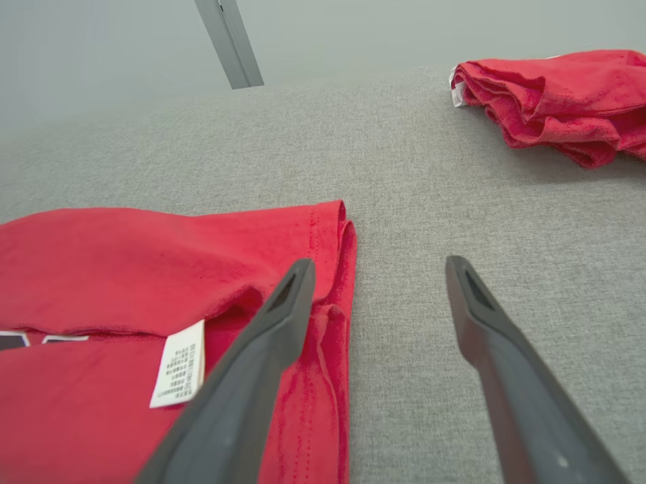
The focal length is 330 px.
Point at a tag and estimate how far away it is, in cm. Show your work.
Pixel: (179, 363)
Edge pixels: (173, 405), (193, 325)
Apparent size = sqrt((193 - 173)^2 + (405 - 325)^2) = 82 px
True size ≈ 3.5 cm
Depth = focal length * true size / apparent size = 330 * 3.5 / 82 = 14.1 cm
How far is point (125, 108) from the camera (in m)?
0.40
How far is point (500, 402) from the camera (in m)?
0.07
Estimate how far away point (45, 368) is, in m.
0.15
